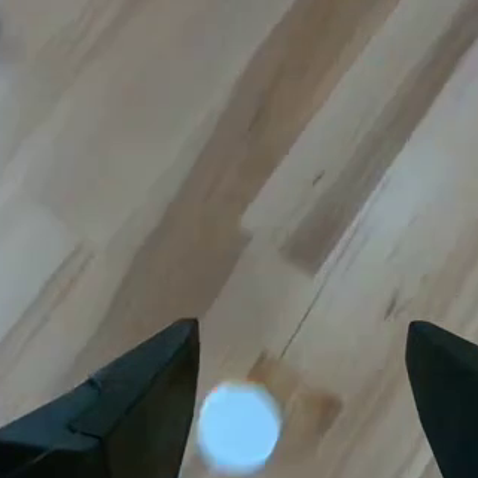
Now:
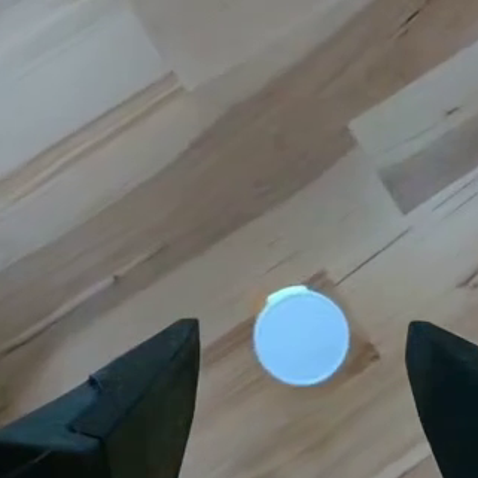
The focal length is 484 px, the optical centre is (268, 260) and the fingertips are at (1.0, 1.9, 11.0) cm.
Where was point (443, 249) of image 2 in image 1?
[357, 293]
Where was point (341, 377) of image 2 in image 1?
[314, 438]
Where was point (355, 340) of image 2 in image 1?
[312, 402]
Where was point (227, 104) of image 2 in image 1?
[133, 250]
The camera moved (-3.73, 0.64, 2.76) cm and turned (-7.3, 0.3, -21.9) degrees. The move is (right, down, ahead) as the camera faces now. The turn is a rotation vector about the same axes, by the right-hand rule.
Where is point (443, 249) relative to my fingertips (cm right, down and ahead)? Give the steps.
In image 1: (357, 293)
Lens distortion: small
Without the rotation = (357, 293) rotated by (7.3, -0.3, 21.9) degrees = (347, 263)
Parallax in x = 347 - 443 = -96 px
Pixels from centre = 347 - 268 = 79 px
Depth = (focal length × move right - pixels from centre × move ahead) / parallax = (484 × (-3.73) - 79 × 2.76) / (-96) = (-1805.32 - 218.04) / (-96) = -2023.36 / (-96) = 21.1 cm
Right of the camera = (x - centre x) × depth / focal length = (443 - 268) × 21.1 / 484 = 7.6 cm
Down from the camera = (y - centre y) × depth / focal length = (249 - 260) × 21.1 / 484 = -0.5 cm
Offset = (right, down, depth) - fingertips = (7.6, -0.5, 21.1) - (1.0, 1.9, 11.0) = (6.6, -2.4, 10.1) cm
Between the fingers? no
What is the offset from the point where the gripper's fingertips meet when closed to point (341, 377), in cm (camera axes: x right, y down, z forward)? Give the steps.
In image 1: (314, 438)
Lens distortion: small
Without the rotation = (314, 438) rotated by (7.3, -0.3, 21.9) degrees = (254, 376)
Parallax in x = 254 - 341 = -87 px
Pixels from centre = 254 - 268 = -14 px
Depth = (focal length × move right - pixels from centre × move ahead) / parallax = (484 × (-3.73) - (-14) × 2.76) / (-87) = (-1805.32 - (-38.64)) / (-87) = -1766.68 / (-87) = 20.3 cm
Right of the camera = (x - centre x) × depth / focal length = (341 - 268) × 20.3 / 484 = 3.1 cm
Down from the camera = (y - centre y) × depth / focal length = (377 - 260) × 20.3 / 484 = 4.9 cm
Offset = (right, down, depth) - fingertips = (3.1, 4.9, 20.3) - (1.0, 1.9, 11.0) = (2.1, 3.0, 9.3) cm
Between the fingers? no
